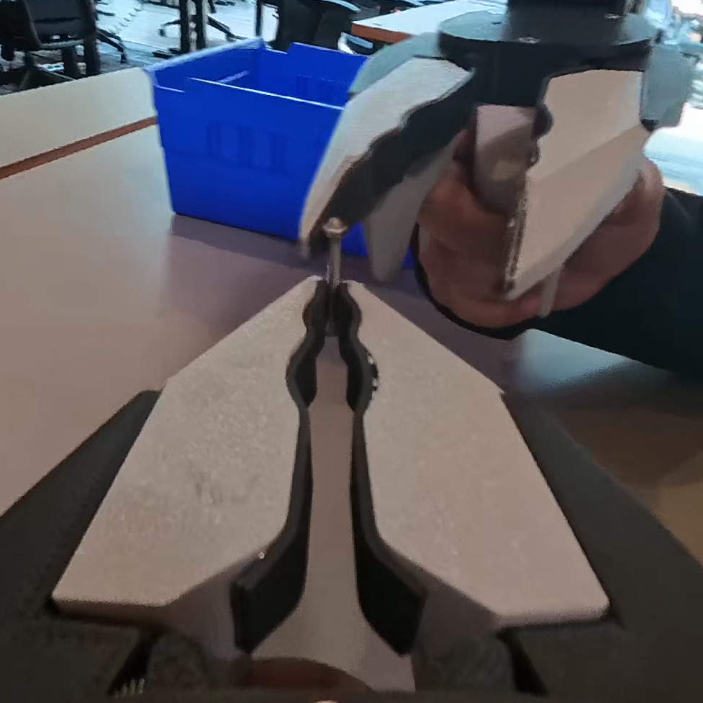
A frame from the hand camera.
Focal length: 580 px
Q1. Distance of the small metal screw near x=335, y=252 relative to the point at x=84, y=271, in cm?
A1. 26.9 cm.

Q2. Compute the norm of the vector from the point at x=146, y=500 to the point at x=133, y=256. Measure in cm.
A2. 33.2 cm.

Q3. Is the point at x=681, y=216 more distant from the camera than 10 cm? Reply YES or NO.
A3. YES.

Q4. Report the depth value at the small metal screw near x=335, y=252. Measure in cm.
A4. 14.0 cm.

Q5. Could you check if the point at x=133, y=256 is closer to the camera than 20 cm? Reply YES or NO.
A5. NO.

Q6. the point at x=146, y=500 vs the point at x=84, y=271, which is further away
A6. The point at x=84, y=271.

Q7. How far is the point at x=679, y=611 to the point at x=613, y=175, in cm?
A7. 10.1 cm.

